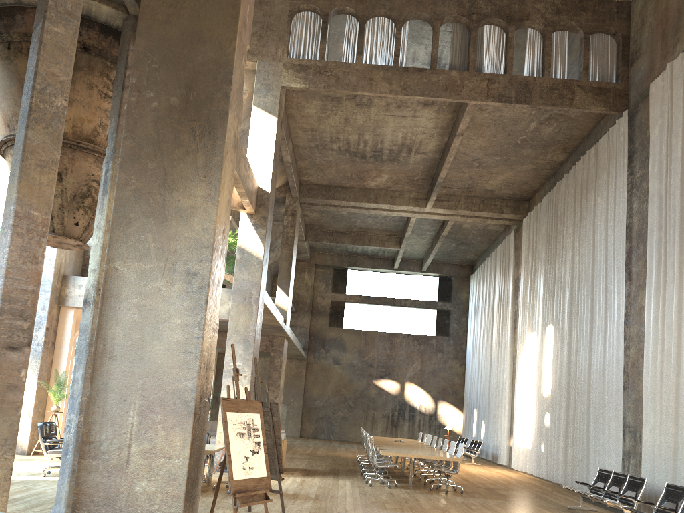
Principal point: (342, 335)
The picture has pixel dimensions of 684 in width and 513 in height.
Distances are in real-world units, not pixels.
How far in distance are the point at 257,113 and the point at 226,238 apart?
799 cm

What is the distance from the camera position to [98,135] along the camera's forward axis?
8322 millimetres

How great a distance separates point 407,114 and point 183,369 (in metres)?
11.9

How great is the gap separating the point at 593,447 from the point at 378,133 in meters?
10.1

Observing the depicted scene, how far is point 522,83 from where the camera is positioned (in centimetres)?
1352

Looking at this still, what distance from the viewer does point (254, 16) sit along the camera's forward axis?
45.1ft

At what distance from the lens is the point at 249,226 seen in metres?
13.1

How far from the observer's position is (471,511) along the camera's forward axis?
9883 millimetres

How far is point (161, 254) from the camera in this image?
600cm

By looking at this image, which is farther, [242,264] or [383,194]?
[383,194]

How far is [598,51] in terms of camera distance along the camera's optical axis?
13988 mm

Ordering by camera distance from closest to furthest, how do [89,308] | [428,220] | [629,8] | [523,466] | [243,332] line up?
[89,308] < [243,332] < [629,8] < [523,466] < [428,220]

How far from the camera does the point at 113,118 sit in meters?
7.44

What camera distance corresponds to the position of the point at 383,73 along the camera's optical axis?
534 inches

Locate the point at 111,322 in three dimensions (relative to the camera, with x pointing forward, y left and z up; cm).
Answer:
(591, 232, 14)

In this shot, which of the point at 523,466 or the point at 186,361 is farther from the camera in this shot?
the point at 523,466

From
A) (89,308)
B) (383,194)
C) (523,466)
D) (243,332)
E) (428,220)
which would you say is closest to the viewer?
(89,308)

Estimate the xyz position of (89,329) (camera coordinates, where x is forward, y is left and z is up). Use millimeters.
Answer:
(7010, 3019, 74)

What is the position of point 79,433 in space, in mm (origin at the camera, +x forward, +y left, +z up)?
(6876, 3079, -1148)

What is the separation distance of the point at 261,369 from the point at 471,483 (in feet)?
54.2

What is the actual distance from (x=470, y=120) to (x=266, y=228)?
6.51 meters

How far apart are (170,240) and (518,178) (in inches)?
607

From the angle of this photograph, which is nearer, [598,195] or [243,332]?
[243,332]
